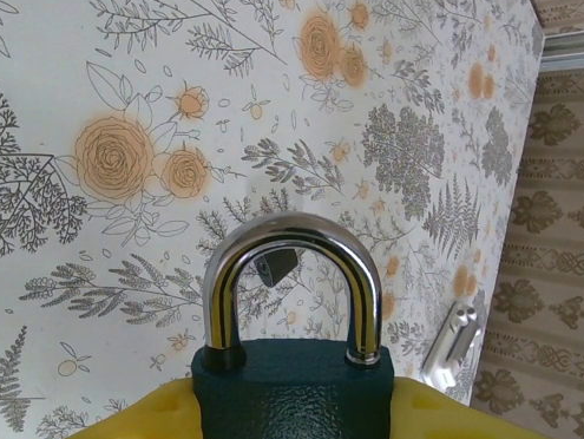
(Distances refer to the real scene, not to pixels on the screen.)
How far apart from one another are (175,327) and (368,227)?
7.89 inches

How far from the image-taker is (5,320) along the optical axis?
196 mm

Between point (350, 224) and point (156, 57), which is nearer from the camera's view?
point (156, 57)

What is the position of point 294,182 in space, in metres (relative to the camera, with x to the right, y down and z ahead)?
(0.002, -0.026, 0.323)

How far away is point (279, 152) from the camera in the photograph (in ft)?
1.015

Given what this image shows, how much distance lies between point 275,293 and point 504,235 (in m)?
0.482

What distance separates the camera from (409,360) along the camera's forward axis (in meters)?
0.490

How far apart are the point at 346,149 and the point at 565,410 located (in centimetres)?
53.3

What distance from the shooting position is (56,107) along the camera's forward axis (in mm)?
204

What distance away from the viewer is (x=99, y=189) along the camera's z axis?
0.726 feet

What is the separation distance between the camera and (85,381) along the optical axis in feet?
0.738

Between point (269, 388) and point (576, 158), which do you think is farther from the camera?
point (576, 158)

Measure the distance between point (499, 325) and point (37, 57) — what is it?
0.707 m

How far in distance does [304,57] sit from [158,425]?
0.939 ft

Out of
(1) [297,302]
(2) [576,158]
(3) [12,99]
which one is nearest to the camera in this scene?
(3) [12,99]

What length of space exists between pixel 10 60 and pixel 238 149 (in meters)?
0.128

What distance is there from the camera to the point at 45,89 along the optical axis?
0.655 feet

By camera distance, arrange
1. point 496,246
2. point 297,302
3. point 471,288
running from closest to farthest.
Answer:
point 297,302
point 471,288
point 496,246

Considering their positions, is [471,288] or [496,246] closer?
[471,288]

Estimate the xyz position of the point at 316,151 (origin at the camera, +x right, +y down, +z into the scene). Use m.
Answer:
(0.018, -0.049, 0.337)

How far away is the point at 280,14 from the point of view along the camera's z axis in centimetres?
29.7

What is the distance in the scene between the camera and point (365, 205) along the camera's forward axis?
394 millimetres

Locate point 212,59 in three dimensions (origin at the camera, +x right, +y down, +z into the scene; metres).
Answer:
(-0.045, -0.090, 0.263)
